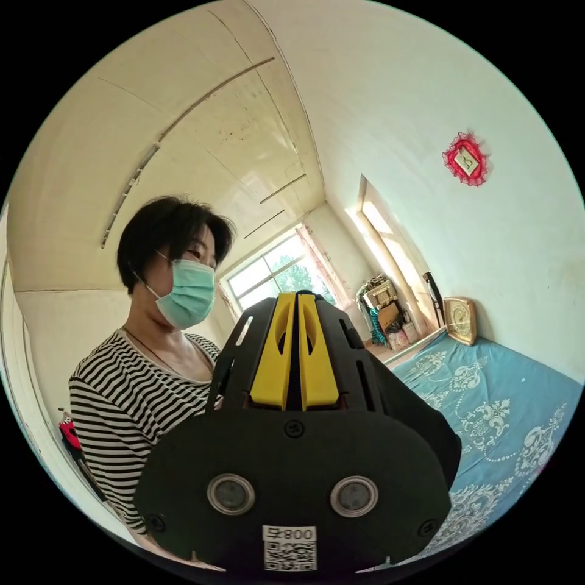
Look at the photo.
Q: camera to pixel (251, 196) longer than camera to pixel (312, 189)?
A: Nope
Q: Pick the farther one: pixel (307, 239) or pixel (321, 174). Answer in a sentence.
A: Of pixel (307, 239) and pixel (321, 174), the one farther from the camera is pixel (307, 239).
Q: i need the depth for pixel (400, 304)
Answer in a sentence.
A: Pixel (400, 304) has a depth from the camera of 7.6 feet.
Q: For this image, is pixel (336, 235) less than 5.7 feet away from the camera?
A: Nope
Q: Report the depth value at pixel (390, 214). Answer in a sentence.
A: Relative to the camera, pixel (390, 214) sits at a depth of 4.4 feet.
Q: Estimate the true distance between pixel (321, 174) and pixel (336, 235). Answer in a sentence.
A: The estimated distance from pixel (336, 235) to pixel (321, 174) is 3.7 feet.
